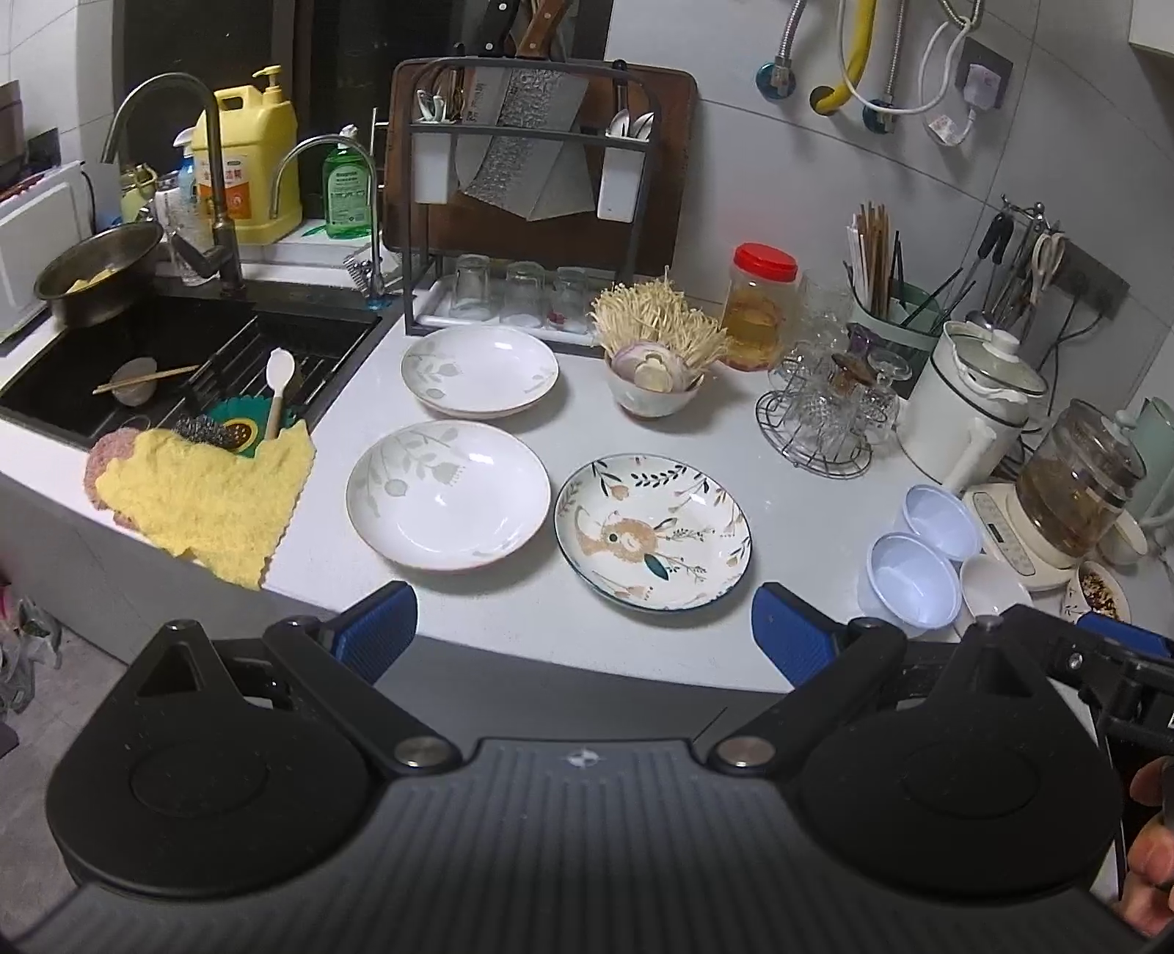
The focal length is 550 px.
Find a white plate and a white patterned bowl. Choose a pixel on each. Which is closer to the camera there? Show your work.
White plate: pixel (446, 494), depth ≈ 51.5 cm
White patterned bowl: pixel (478, 372), depth ≈ 66.3 cm
Depths: 51.5 < 66.3
Answer: white plate
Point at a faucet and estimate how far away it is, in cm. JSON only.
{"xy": [221, 260], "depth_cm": 70.6}
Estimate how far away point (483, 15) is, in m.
0.446
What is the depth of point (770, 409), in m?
0.703
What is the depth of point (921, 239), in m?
0.684
